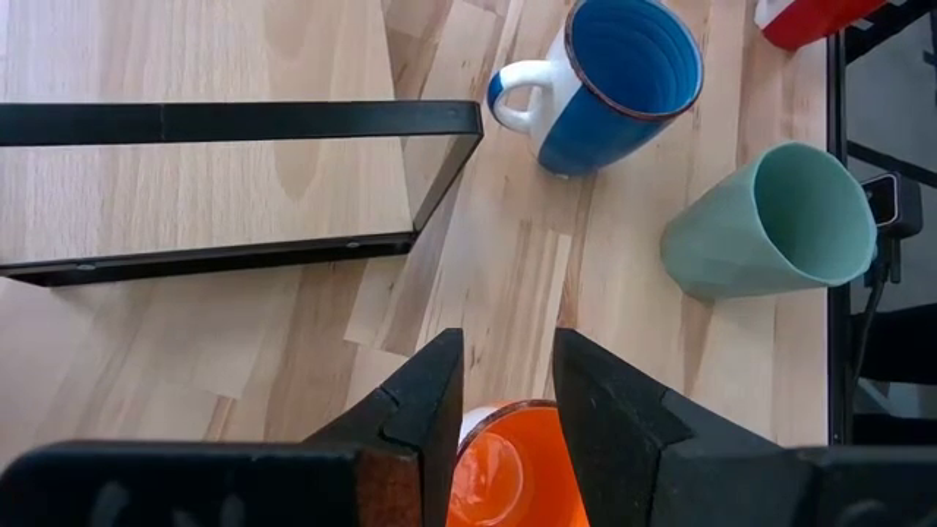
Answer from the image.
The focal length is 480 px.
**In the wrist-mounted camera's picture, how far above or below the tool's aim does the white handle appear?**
6.8 cm up

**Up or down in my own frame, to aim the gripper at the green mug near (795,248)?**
Down

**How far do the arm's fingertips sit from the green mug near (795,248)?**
Approx. 30.7 cm

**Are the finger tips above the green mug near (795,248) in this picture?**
No

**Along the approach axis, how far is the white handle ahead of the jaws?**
Approx. 19.8 cm

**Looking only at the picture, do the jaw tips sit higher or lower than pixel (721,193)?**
Lower

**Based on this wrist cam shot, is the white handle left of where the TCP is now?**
No

